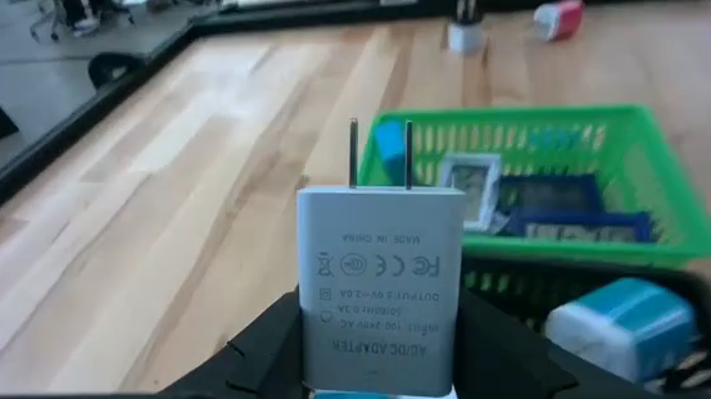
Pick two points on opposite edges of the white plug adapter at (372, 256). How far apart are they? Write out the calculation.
Physical size ≈ 3.5 cm
Edges: (298, 252), (460, 261)
Apparent size = √((460 - 298)² + (261 - 252)²) = 162 px
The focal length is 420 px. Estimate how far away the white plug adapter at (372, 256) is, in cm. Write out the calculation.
Depth = focal length · physical size / apparent size = 420 · 3.5 / 162 = 9.1 cm
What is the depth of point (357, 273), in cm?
9.0
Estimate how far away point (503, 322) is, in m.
0.084
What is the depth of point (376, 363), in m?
0.093
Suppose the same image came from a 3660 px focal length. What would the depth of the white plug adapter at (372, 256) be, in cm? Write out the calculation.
Depth = focal length · physical size / apparent size = 3660 · 3.5 / 162 = 79.1 cm
